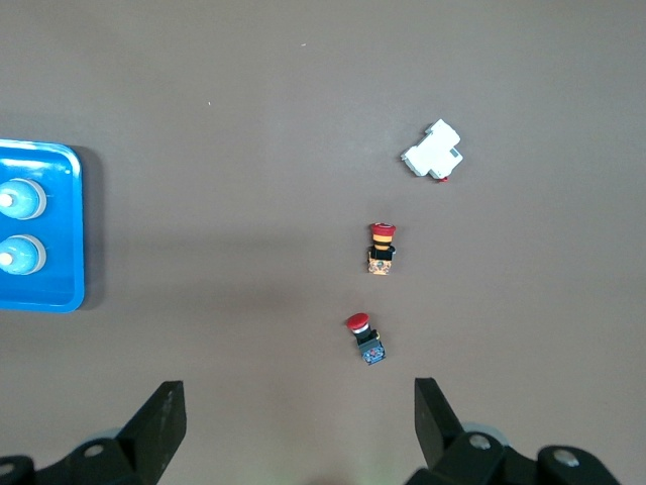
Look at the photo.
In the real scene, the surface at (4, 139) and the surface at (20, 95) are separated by 0.08 metres, point to point.
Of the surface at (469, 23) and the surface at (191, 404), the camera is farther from the surface at (191, 404).
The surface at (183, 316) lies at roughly 0.65 metres from the camera.
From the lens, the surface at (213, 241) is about 0.63 metres away.
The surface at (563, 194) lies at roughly 0.62 metres from the camera.
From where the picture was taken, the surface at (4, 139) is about 0.57 metres away.
